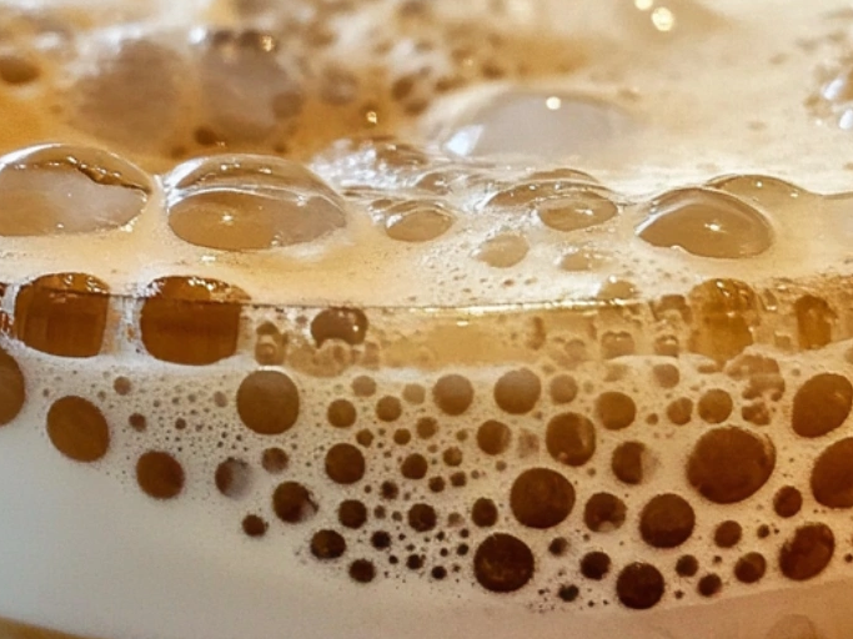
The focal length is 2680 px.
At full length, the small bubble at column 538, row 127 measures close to 1.0 cm.
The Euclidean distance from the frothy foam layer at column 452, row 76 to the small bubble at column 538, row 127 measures 1.2 cm.
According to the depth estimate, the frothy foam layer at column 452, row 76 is 15.2 cm from the camera.
